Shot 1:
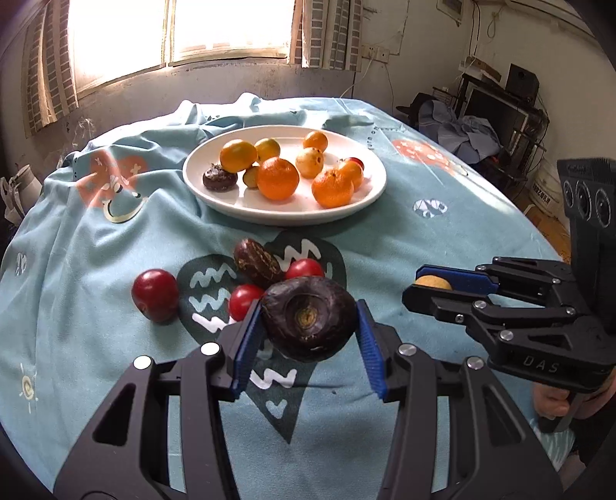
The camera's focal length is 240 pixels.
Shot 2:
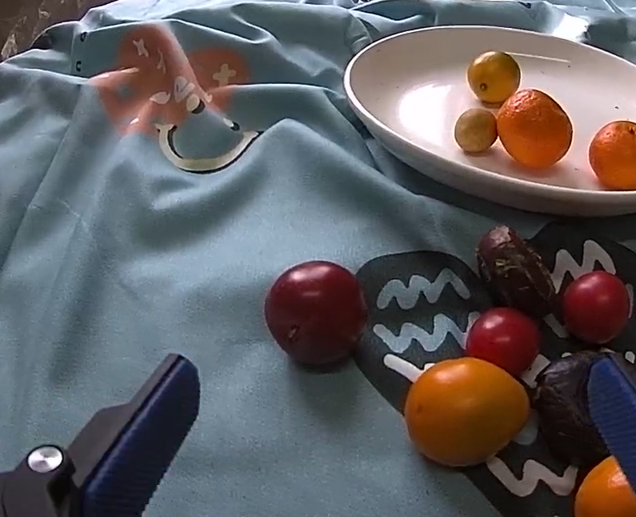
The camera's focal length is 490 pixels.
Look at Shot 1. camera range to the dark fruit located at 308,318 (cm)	10.6
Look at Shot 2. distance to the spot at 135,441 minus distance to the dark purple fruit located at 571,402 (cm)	-6.3
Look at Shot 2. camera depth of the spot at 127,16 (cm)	54.6
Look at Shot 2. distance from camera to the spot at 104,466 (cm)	7.6
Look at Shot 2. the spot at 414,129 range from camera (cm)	30.3
